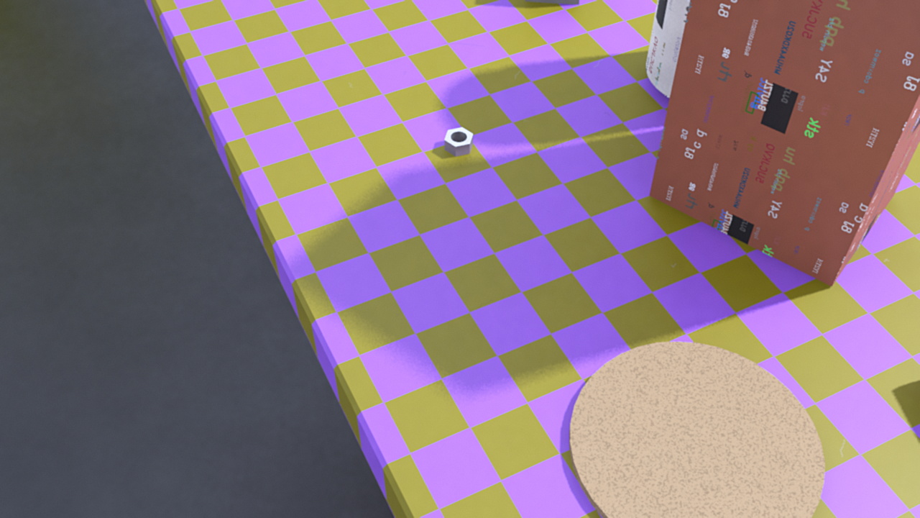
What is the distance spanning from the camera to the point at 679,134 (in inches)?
16.22

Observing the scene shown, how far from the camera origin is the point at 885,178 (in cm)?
37.5

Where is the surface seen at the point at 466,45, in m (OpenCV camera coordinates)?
(0.003, -0.120, 0.528)

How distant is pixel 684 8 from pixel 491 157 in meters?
0.116

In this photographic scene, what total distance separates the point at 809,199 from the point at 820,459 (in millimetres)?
107

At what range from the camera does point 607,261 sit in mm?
420

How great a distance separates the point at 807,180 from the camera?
383 millimetres

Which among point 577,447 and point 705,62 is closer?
point 577,447

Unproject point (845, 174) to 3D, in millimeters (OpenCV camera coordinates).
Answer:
(152, -33, 370)

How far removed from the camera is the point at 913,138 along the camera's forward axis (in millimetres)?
392

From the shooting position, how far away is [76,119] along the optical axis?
1.589 metres

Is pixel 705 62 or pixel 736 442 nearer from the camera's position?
pixel 736 442

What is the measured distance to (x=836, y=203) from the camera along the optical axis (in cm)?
38.1

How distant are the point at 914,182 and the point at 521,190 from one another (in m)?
0.190

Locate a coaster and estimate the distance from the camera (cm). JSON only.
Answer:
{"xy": [693, 438], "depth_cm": 35.5}

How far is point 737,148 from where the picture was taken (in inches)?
15.61

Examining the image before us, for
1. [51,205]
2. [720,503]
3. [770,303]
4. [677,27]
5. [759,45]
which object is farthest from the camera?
[51,205]

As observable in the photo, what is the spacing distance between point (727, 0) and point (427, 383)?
0.188 metres
